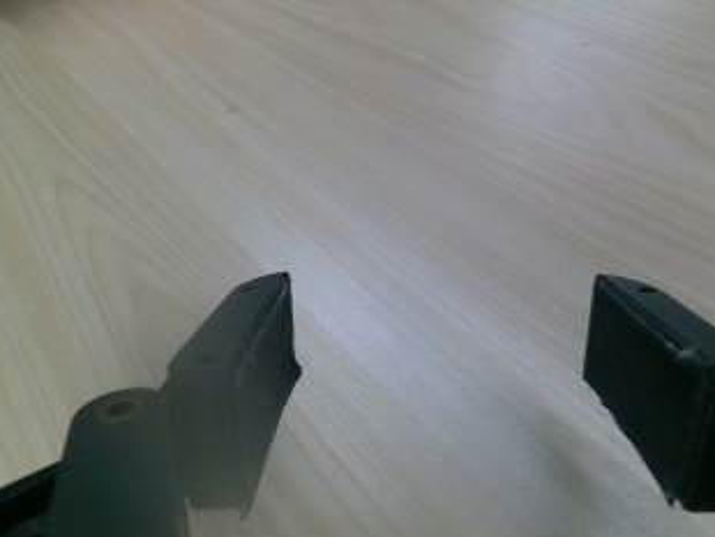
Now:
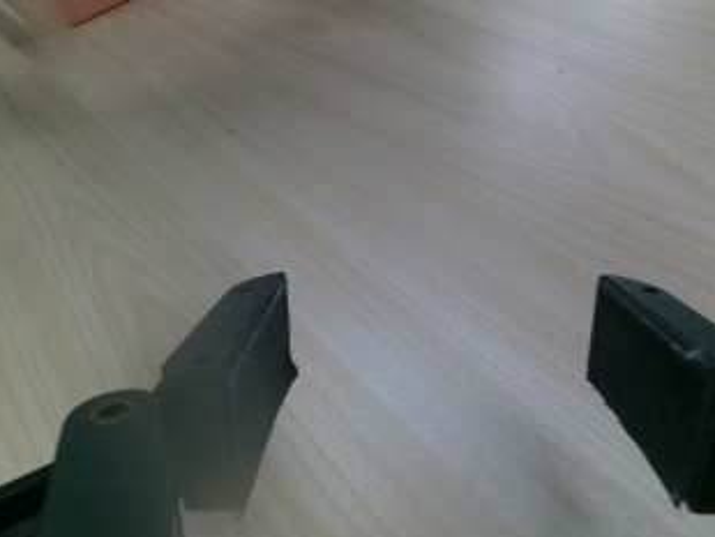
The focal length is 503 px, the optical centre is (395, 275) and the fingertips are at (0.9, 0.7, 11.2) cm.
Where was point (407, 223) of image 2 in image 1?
[422, 207]
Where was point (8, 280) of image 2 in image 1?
out of view
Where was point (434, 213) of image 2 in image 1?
[451, 196]
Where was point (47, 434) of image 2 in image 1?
[40, 430]
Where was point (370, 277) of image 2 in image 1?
[382, 265]
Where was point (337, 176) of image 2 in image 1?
[347, 156]
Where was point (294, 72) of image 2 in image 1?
[299, 46]
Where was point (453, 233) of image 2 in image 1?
[471, 219]
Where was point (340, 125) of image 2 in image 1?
[349, 102]
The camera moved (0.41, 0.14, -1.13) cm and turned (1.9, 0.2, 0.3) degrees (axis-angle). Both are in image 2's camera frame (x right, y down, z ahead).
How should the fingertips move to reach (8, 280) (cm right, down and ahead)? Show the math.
Match in image 1: out of view, so can't triangulate
Depth by eye ≈ 20.3 cm
Right of the camera ≈ -15.8 cm
Down from the camera ≈ 0.2 cm
Offset = (right, down, depth) − fingertips = (-15.8, 0.2, 20.3) − (0.9, 0.7, 11.2) = (-16.7, -0.5, 9.1) cm
Between the fingers? no
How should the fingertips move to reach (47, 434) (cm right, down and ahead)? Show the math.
Match in image 1: (40, 430)
Lens distortion: small
Without the rotation = (40, 430) rotated by (-1.9, -0.2, -0.3) degrees = (34, 451)
Shift in y = 451 − 434 = 17 px
Pixels from centre = 451 − 275 = 176 px
Depth = (focal length × move down − pixels from centre × move ahead) / shift = (503 × 0.14 − 176 × (-1.13)) / 17 = (70.42 − (-198.88)) / 17 = 269.3 / 17 = 15.8 cm
Right of the camera ≈ -11.1 cm
Down from the camera ≈ 5.0 cm
Offset = (right, down, depth) − fingertips = (-11.1, 5.0, 15.8) − (0.9, 0.7, 11.2) = (-12.0, 4.3, 4.6) cm
Between the fingers? no
